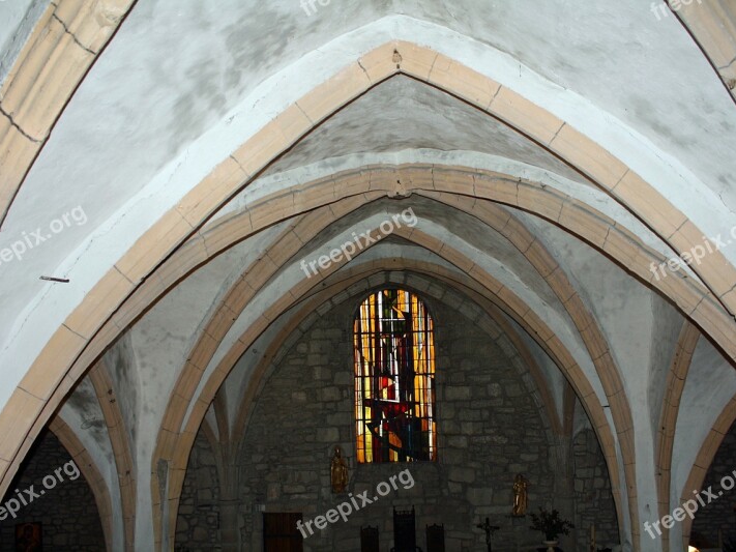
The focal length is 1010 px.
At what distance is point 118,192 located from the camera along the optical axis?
5330mm

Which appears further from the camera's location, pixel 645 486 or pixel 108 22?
pixel 645 486

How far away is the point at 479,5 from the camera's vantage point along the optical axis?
508 centimetres

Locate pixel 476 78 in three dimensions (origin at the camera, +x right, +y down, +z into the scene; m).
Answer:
(0.61, -1.11, 5.62)

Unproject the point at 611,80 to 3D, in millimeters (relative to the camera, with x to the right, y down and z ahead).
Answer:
(1234, -992, 5086)

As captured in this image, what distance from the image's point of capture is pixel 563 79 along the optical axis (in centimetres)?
535

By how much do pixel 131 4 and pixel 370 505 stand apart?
1107cm

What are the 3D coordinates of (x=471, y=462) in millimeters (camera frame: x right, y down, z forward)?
(1429, 2571, 13866)

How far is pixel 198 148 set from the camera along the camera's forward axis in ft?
18.3

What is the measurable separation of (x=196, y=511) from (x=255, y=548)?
99cm

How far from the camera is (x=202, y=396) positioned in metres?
9.84

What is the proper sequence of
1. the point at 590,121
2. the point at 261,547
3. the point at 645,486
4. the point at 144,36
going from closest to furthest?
the point at 144,36, the point at 590,121, the point at 645,486, the point at 261,547

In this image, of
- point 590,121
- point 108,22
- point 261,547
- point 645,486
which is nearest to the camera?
point 108,22

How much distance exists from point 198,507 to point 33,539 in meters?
2.26

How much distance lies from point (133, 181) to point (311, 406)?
9.12 m

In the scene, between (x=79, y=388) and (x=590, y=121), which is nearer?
(x=590, y=121)

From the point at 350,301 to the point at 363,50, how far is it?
8.76 m

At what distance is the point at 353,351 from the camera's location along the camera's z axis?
46.7 feet

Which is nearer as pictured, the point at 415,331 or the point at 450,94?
the point at 450,94

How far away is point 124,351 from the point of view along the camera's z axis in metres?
9.14

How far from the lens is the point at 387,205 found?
368 inches

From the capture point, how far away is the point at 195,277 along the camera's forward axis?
8.86 m

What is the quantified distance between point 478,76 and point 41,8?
2.75 metres
